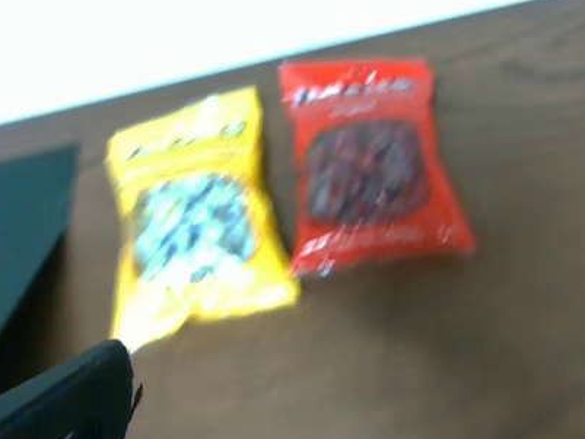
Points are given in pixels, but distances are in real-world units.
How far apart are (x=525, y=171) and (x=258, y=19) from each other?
9.52 inches

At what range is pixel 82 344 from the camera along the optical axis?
12.66 inches

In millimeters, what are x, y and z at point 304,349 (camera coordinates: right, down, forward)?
(8, 78, 288)

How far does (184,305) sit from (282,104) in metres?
0.181

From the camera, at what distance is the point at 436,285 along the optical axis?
28.8 centimetres

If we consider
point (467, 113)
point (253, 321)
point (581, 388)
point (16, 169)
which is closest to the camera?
point (581, 388)

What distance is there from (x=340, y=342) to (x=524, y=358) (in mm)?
106

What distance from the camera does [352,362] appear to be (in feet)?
0.911

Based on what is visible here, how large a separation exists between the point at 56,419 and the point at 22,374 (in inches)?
11.11

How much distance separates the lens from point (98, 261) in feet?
1.147

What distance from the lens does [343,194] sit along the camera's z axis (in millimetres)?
298

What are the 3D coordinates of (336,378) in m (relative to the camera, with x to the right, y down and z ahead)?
(0.026, 0.092, 0.276)

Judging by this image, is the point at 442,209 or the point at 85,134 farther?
the point at 85,134

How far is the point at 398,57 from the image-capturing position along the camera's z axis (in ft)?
1.265

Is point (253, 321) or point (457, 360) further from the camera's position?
point (253, 321)

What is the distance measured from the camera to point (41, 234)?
36.8 centimetres

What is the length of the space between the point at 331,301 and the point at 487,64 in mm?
231

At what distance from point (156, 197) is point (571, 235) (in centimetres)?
26.8

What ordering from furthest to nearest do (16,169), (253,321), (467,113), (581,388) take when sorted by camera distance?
(16,169)
(467,113)
(253,321)
(581,388)

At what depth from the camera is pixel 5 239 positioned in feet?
1.224

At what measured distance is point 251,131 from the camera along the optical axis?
34.6 centimetres

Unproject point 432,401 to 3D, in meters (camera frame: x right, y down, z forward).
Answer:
(0.078, 0.101, 0.257)
